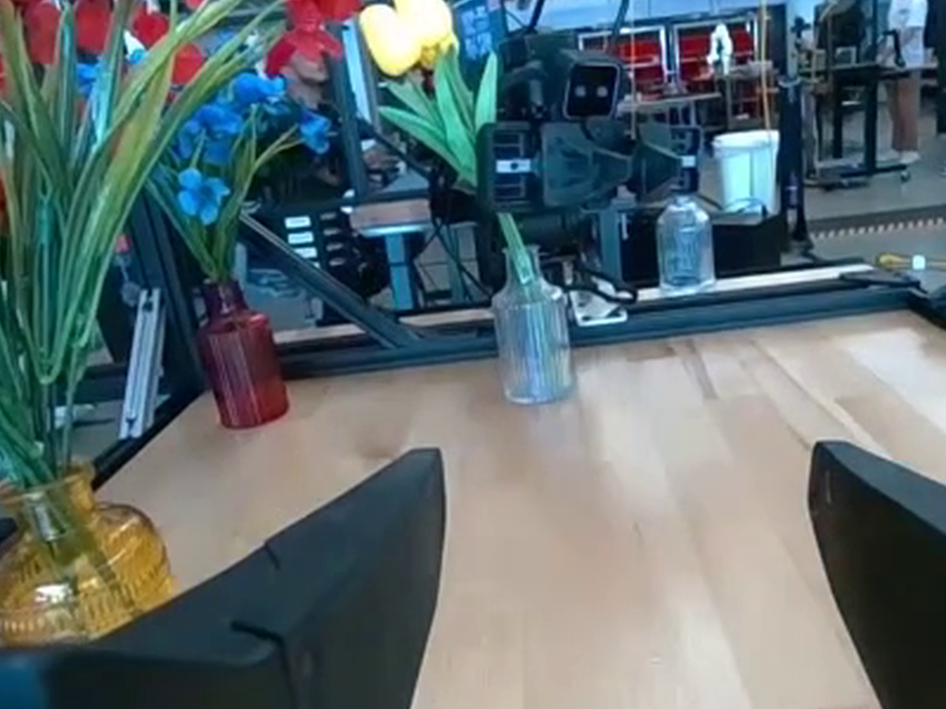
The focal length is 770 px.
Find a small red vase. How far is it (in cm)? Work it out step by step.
Pixel: (237, 348)
Edges: (202, 362), (273, 345)
Size in the image = sqrt((273 - 202)**2 + (362 - 345)**2) = 73 px
True size ~ 6.1 cm
Distance from the camera = focal length * true size / size in the image = 770 * 6.1 / 73 = 64.3 cm
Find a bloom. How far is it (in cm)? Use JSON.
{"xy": [202, 190], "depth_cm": 67.3}
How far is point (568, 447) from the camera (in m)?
0.55
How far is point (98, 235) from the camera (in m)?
0.27
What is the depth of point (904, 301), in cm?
76.3
